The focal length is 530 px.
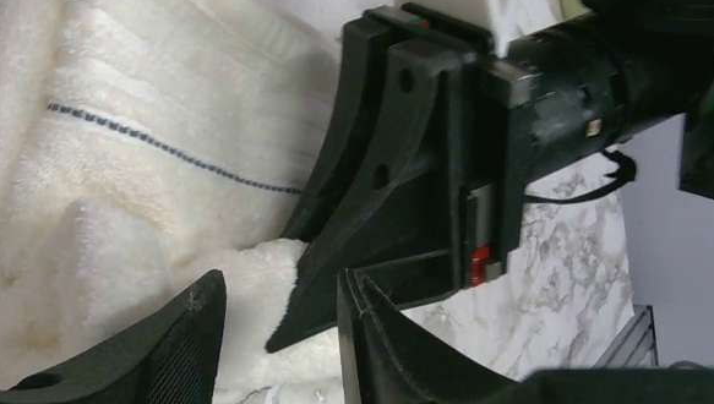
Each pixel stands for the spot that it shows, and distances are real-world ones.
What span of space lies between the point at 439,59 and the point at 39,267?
0.13 meters

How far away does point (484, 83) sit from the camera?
6.63 inches

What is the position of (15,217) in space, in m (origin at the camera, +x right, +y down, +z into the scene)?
(-0.096, 0.004, 0.140)

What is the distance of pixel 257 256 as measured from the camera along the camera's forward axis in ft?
0.63

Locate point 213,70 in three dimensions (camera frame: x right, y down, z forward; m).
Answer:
(-0.054, -0.050, 0.197)

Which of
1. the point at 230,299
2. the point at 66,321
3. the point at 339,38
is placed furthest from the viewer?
the point at 339,38

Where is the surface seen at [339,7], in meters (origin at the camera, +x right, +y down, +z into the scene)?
(-0.010, -0.108, 0.297)

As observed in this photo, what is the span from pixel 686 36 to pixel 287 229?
0.17 metres

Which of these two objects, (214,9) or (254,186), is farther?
(254,186)

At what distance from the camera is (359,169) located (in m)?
0.19

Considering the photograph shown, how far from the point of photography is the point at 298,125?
237 mm

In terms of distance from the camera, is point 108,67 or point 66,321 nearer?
point 66,321

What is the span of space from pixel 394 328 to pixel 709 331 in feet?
2.69

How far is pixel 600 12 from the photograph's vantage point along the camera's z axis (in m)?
0.21

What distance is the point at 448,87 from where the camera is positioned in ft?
0.54

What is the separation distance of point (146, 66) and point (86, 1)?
26 mm

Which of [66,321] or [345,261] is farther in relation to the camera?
[345,261]

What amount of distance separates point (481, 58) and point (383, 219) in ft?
0.20

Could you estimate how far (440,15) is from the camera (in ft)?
0.61

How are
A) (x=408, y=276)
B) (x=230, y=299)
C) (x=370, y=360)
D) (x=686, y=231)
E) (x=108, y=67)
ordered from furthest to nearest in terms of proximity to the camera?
(x=686, y=231), (x=408, y=276), (x=230, y=299), (x=108, y=67), (x=370, y=360)

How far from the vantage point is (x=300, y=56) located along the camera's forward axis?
0.754 ft

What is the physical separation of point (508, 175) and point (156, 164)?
0.12 m

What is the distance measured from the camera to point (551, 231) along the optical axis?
533mm
